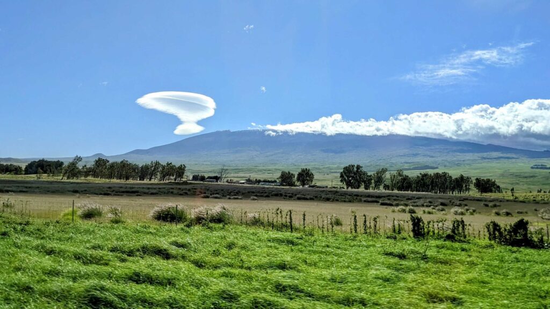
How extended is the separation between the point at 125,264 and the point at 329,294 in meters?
4.87

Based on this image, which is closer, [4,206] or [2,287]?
[2,287]

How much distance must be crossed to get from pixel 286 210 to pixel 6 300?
31.2 m

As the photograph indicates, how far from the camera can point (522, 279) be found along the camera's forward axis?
8.61 metres

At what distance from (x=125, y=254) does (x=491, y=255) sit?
36.1 feet

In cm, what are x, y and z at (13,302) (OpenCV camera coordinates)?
(-437, 248, 600)

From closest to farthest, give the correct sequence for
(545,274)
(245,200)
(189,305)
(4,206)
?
(189,305) → (545,274) → (4,206) → (245,200)

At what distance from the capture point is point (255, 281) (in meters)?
7.63

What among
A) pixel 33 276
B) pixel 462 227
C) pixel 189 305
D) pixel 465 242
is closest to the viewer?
pixel 189 305

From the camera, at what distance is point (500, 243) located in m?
14.2

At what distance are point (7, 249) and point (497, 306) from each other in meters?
11.4

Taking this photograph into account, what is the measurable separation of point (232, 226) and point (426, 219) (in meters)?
22.8

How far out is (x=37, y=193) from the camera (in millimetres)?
47906

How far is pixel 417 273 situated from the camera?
29.2 ft

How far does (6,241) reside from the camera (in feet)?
34.1

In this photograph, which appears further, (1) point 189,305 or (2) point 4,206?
(2) point 4,206

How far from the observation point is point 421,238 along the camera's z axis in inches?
575

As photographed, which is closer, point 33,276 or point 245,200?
point 33,276

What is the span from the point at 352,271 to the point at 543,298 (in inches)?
150

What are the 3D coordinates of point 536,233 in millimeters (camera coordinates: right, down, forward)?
(10798, 3245, 14844)

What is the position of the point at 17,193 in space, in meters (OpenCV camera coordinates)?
(-33.49, 5.06, 46.81)

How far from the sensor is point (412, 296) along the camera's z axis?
708 centimetres

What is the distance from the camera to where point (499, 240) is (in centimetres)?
1461
